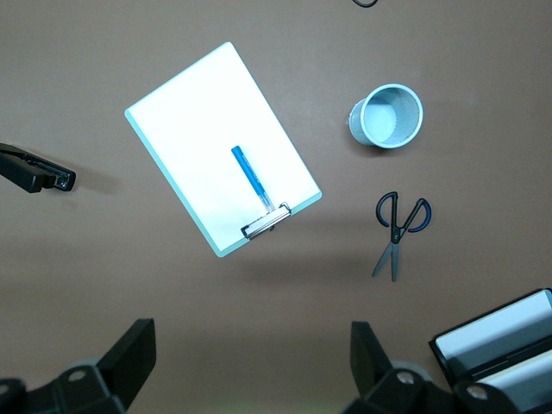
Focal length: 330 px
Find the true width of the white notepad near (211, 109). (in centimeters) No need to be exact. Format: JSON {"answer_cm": 22}
